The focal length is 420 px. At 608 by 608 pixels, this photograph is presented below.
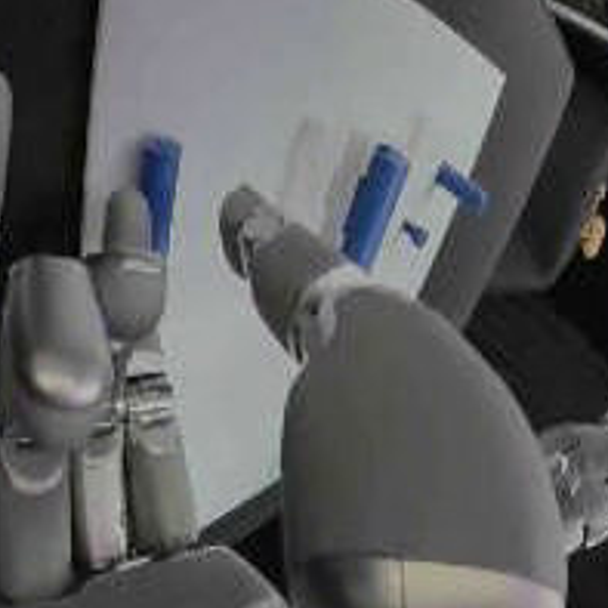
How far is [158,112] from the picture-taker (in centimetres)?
14.0

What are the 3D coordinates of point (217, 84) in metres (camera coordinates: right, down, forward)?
(-0.031, -0.069, 0.152)

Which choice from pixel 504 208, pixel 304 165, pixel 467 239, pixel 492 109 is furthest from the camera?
pixel 504 208

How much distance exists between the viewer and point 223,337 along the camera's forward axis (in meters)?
0.235

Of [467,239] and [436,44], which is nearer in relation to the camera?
[436,44]

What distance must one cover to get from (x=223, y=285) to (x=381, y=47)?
13.5 centimetres

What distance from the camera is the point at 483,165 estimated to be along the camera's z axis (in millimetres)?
437

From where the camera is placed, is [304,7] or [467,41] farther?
[467,41]

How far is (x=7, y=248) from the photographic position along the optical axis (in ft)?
0.400

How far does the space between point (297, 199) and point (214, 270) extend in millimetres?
54

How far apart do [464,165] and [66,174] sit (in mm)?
356

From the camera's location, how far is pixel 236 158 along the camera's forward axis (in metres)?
0.178

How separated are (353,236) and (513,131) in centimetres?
35.4

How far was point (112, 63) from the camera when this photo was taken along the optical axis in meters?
0.117

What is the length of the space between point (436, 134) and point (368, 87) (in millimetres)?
109

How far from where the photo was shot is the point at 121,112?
128 millimetres

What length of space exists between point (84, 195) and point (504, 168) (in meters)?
0.527

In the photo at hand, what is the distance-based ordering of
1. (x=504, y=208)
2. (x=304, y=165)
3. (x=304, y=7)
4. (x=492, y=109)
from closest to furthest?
(x=304, y=7) → (x=304, y=165) → (x=492, y=109) → (x=504, y=208)

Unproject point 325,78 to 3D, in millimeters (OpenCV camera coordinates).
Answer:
(13, -87, 194)

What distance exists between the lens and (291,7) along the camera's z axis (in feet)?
0.524

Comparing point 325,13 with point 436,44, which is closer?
point 325,13

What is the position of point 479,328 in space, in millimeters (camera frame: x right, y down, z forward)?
(918, 97, 2109)

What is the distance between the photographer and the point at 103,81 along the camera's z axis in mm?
118
